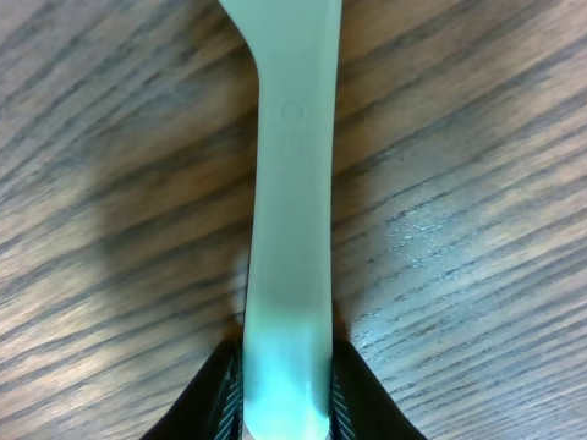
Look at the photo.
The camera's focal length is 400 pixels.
Of the two, pixel 471,91 and pixel 111,334, the one nearest the camera is pixel 471,91.
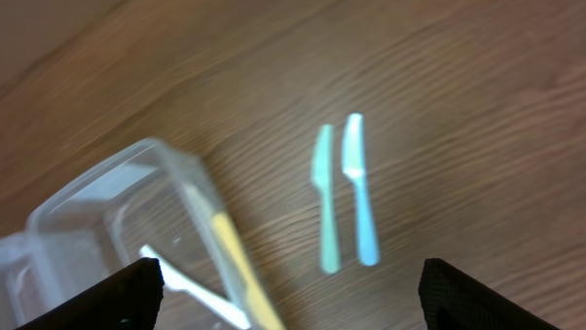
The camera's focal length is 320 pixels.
Of the two, pixel 13,314 and pixel 380,202, the one nearest the camera is pixel 380,202.
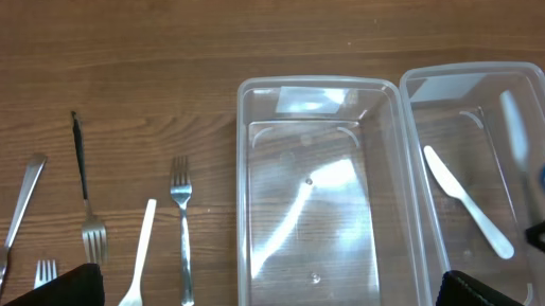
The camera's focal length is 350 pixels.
Of the two, pixel 278,13 and pixel 38,163, the one nearest the camera is pixel 38,163.
